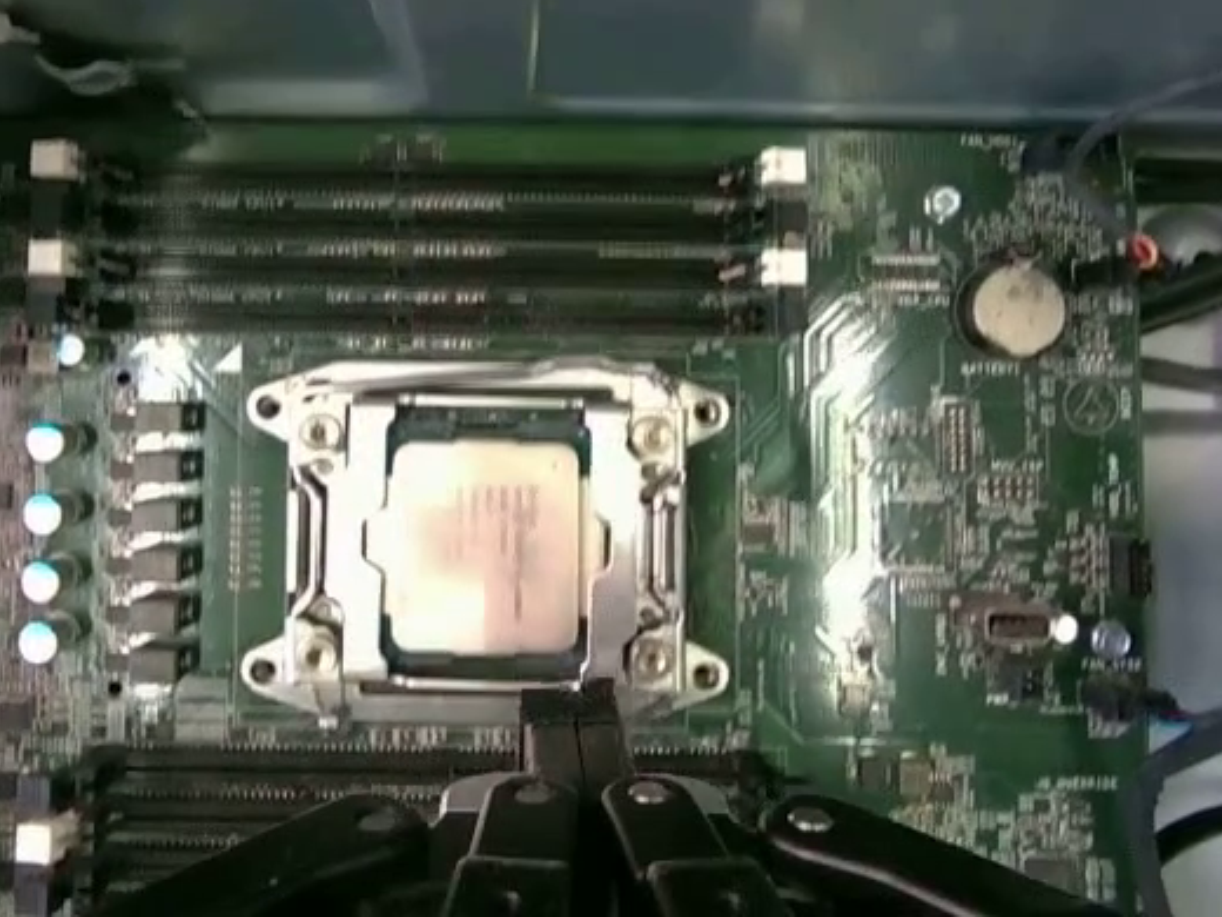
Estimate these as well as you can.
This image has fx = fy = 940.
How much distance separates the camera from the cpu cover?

About 7.6 inches

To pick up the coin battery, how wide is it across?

About 0.9 inches

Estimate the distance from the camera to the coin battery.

About 7.8 inches

